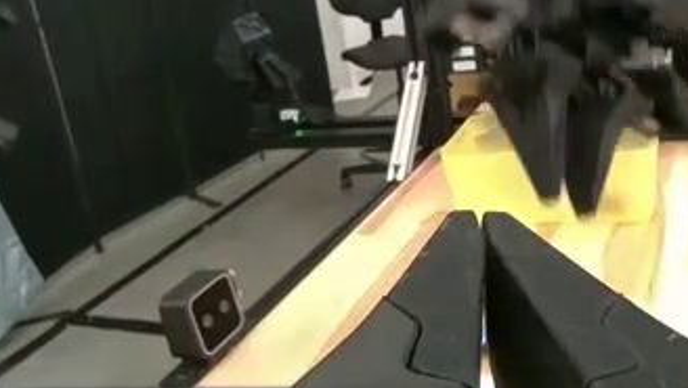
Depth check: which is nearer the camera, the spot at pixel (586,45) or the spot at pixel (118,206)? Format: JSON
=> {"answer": "spot at pixel (586,45)"}
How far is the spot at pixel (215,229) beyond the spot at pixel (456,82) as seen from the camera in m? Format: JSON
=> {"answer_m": 1.96}
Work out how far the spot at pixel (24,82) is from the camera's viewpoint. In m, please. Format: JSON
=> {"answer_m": 2.40}
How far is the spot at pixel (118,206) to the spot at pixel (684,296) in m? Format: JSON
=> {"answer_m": 2.55}
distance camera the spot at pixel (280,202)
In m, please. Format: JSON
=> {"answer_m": 2.90}
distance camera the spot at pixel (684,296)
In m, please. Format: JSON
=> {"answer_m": 0.44}
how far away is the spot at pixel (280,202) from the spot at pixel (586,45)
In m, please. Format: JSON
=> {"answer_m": 2.57}
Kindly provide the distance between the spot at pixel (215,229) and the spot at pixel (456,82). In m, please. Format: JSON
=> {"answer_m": 2.07}
